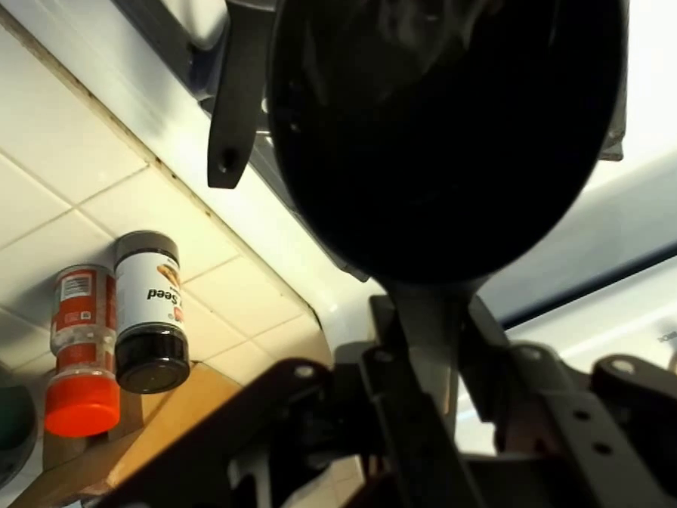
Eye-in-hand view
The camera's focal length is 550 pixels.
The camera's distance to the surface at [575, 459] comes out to 0.086 m.
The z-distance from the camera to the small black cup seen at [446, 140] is 0.169 m.
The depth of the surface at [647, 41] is 0.401 m.
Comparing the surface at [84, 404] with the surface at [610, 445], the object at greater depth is the surface at [84, 404].
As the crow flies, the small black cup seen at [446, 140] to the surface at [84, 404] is 0.281 m.
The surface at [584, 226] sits 0.532 m from the camera.
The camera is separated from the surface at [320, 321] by 0.524 m.
